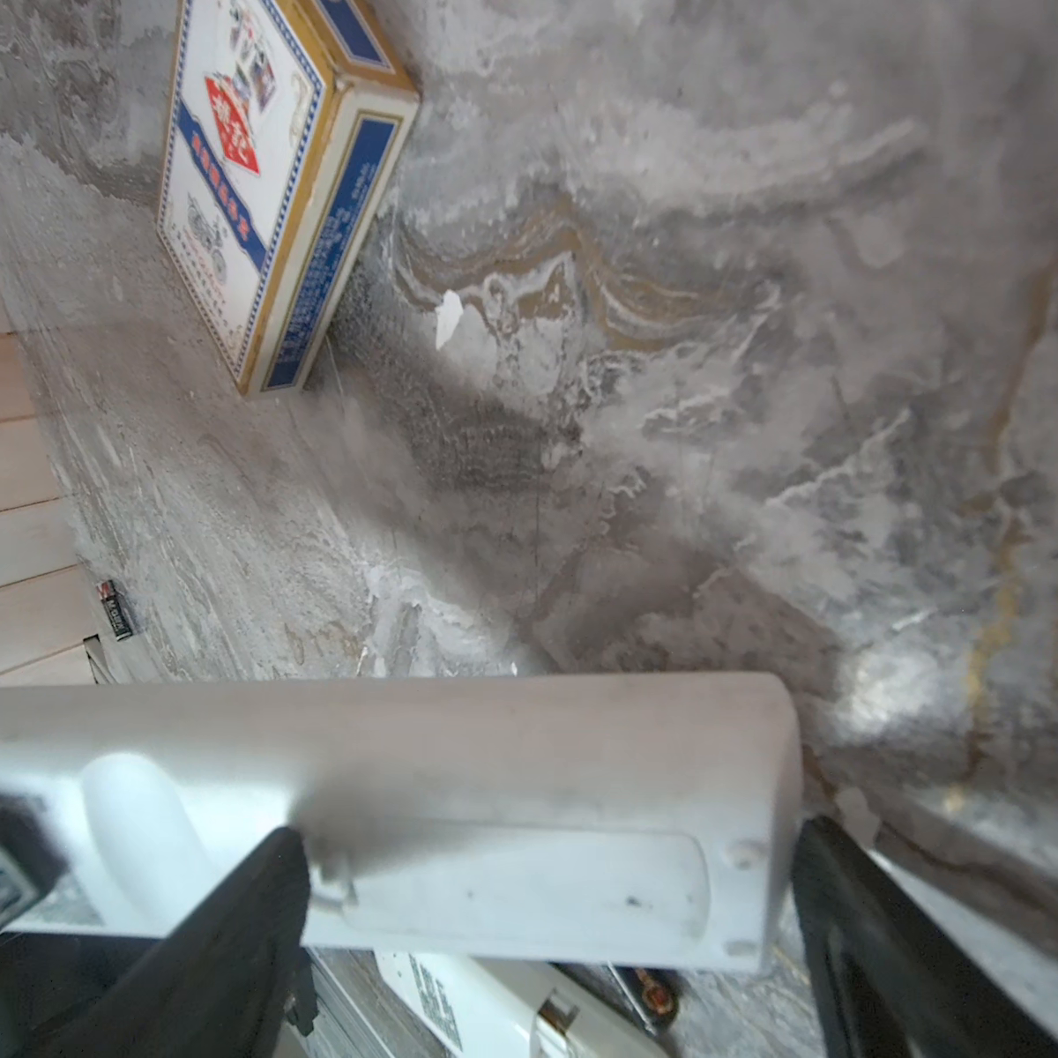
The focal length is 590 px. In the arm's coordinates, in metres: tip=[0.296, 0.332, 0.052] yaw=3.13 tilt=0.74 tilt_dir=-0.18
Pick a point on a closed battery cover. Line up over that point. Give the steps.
Closed battery cover: at (514, 880)
Going straight down, the gripper lands at: (537, 857)
Offset right in the picture ~ 0.001 m
Offset up in the picture ~ 0.002 m
Picture right, in the arm's axes = (cos(yaw), sin(yaw)) = (cos(3.13), sin(3.13)) = (-1.000, 0.012)
Picture up, in the arm's axes = (-sin(yaw), cos(yaw)) = (-0.012, -1.000)
Move = offset right * picture right + offset up * picture up = 0.001 * (-1.000, 0.012) + 0.002 * (-0.012, -1.000) = (-0.001, -0.002) m
New position = tip + move = (0.296, 0.332) + (-0.001, -0.002) = (0.295, 0.330) m
Distance to move = sqrt((-0.001)**2 + (-0.002)**2) = 0.002 m
Lined up to begin with (within 0.02 m)? 0.002 < 0.02, so yes
